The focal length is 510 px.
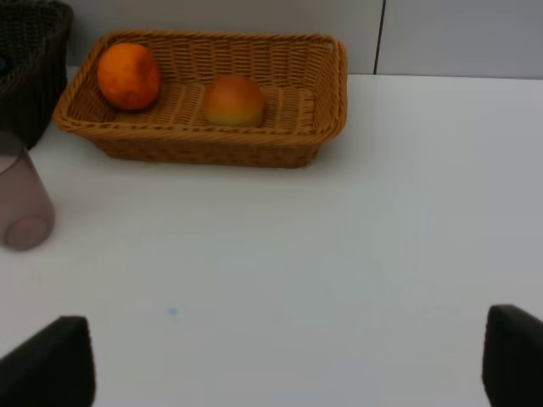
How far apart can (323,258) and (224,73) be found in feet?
0.942

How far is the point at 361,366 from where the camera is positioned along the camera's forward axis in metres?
0.389

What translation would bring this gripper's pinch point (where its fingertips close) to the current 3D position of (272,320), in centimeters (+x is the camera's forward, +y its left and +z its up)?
(30.0, 0.2, -6.2)

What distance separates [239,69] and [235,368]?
1.216 feet

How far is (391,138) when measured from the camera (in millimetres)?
573

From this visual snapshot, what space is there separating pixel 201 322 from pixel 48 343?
0.327 meters

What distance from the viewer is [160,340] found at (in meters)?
0.411

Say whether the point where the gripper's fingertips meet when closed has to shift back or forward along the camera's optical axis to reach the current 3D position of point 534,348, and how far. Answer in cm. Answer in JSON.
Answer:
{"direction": "back", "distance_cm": 2.2}

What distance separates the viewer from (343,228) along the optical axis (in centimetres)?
48.5

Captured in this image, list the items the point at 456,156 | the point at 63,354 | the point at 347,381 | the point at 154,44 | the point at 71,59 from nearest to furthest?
the point at 63,354, the point at 347,381, the point at 456,156, the point at 154,44, the point at 71,59

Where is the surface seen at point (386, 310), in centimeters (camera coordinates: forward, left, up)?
(42.2, -9.6, -8.5)

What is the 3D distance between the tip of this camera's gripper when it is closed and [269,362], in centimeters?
28.8

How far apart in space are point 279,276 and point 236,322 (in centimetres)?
5.8

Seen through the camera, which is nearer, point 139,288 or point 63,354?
point 63,354

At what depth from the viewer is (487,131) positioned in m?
0.573

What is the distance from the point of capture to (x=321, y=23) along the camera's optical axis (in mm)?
611

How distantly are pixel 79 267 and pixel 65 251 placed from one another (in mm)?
26

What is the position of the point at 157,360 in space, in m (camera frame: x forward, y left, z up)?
(0.399, 0.087, -0.119)

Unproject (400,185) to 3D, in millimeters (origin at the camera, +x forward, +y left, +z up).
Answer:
(522, -133, 23)

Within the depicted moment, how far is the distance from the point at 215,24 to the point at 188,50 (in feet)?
0.156

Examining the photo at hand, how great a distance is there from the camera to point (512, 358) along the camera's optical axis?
106 mm

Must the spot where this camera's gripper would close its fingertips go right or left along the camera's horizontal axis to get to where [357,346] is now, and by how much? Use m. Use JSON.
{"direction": "right", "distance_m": 0.064}

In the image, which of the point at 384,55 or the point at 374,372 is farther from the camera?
the point at 384,55

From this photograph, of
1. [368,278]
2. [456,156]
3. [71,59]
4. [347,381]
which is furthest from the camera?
[71,59]

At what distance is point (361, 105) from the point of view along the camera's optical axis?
617mm

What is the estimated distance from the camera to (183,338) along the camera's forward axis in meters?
0.411

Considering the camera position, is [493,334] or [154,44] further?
[154,44]
